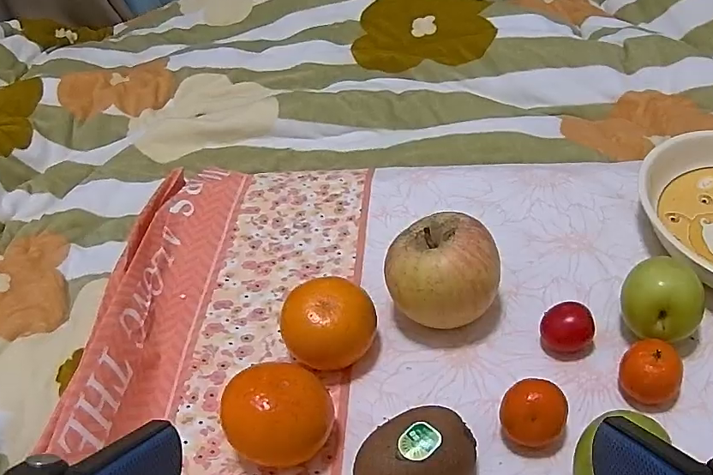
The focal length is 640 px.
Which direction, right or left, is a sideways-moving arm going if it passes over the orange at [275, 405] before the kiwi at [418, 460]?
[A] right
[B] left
[A] right

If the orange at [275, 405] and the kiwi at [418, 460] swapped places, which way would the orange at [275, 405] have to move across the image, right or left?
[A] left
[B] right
[B] right

